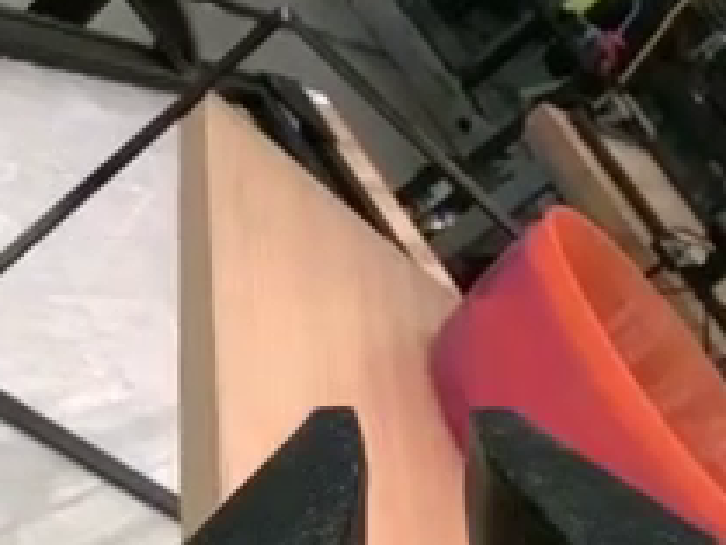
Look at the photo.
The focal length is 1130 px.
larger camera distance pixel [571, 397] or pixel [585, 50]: pixel [585, 50]
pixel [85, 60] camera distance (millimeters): 601
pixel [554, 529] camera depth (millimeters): 80
